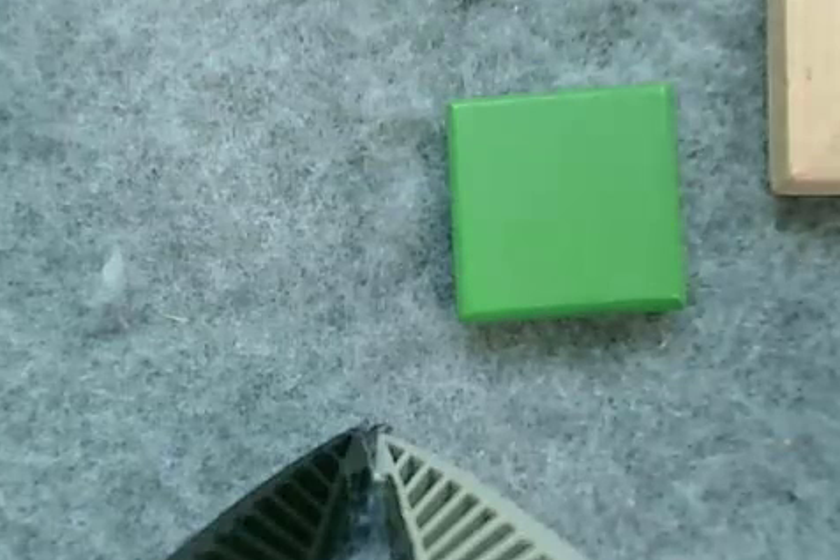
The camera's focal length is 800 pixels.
Does the green square at [567, 200] measure less than 8 cm from side to side? Format: JSON Answer: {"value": true}
distance camera the green square at [567, 200]
(in cm) Round it. Format: JSON Answer: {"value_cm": 12}
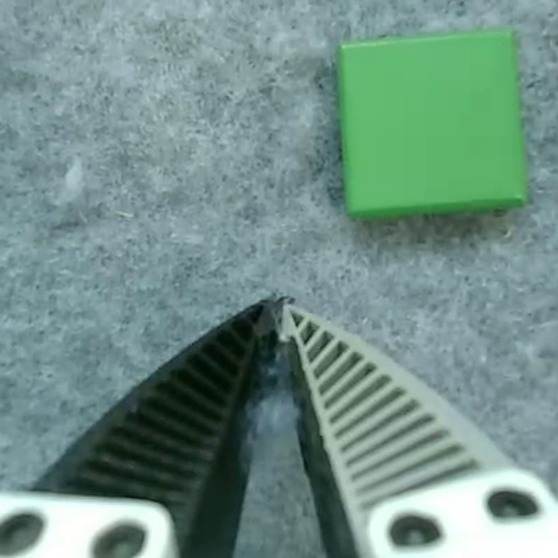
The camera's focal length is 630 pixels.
distance camera the green square at [433, 124]
(in cm) Round it. Format: JSON Answer: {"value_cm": 12}
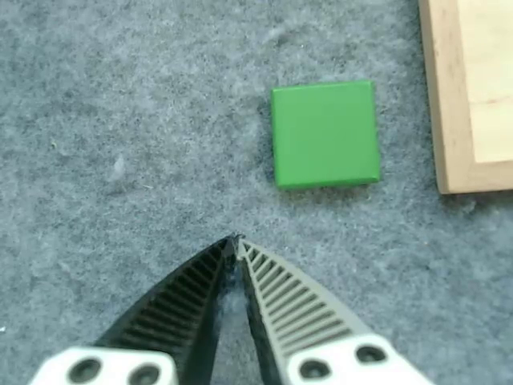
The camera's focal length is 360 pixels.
distance camera the green square at [325, 133]
(in cm) Round it. Format: JSON Answer: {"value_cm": 12}
